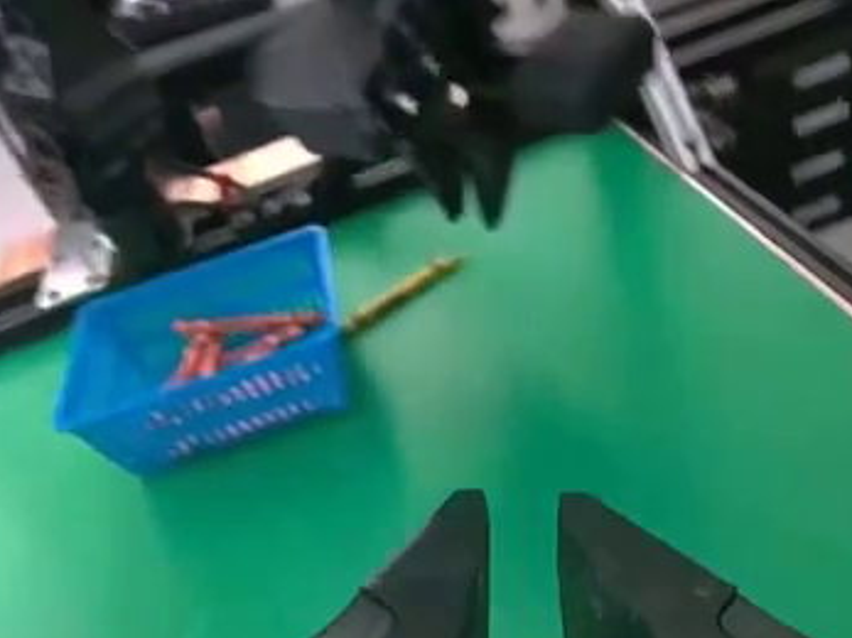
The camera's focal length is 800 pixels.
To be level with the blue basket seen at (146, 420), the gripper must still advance twenty-eight centimetres.
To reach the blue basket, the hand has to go left.
